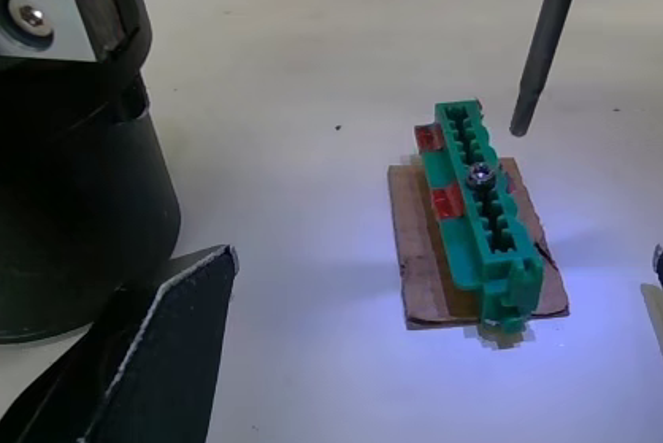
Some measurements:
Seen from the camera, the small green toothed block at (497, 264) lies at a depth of 10 centimeters.
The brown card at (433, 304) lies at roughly 11 centimeters from the camera.
